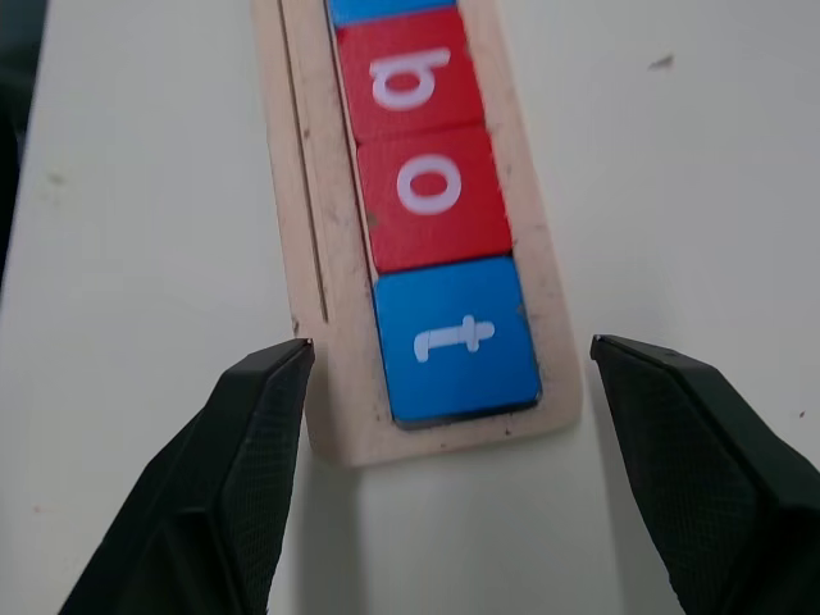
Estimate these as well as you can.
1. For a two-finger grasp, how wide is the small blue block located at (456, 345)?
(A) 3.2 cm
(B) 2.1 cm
(A) 3.2 cm
